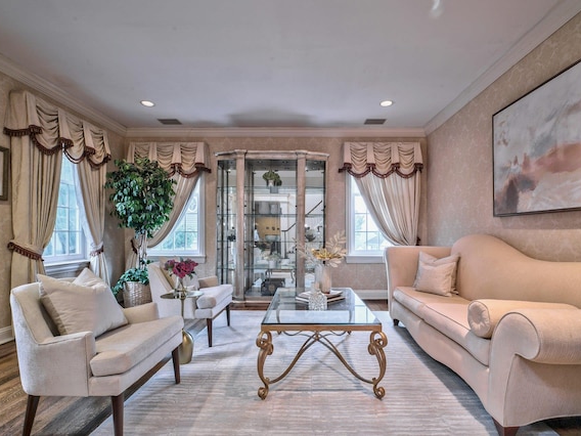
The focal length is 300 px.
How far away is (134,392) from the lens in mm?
2123

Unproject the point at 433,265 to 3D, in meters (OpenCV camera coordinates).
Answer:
(1.49, 0.50, 3.13)

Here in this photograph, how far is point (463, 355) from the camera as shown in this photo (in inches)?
77.9

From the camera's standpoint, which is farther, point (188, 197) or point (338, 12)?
point (188, 197)

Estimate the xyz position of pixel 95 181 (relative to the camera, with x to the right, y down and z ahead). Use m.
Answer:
(-2.58, -0.48, 4.10)

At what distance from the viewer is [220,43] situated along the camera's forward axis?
2.61 metres

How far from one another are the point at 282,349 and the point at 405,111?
3367 mm

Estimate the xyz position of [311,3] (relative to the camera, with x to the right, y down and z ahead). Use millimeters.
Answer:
(150, -1500, 2120)

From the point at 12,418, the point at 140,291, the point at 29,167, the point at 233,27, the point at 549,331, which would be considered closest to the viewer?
the point at 549,331

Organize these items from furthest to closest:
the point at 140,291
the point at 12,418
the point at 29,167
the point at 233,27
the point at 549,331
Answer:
the point at 140,291 → the point at 29,167 → the point at 233,27 → the point at 12,418 → the point at 549,331

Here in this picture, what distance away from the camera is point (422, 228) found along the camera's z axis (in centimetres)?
479

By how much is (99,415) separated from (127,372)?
1.78 ft

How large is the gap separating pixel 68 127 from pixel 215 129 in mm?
1903

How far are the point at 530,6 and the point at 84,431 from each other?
3.96m

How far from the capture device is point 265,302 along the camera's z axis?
4.50 meters

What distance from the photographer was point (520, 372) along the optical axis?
1484mm

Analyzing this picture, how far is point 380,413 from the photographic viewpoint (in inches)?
72.5

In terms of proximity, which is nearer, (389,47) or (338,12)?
(338,12)

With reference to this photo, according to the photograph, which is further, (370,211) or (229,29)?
(370,211)

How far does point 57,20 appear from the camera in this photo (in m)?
2.36

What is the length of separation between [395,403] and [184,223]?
13.2 ft

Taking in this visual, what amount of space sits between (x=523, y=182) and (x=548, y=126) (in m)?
0.49

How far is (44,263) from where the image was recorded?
3.50 m
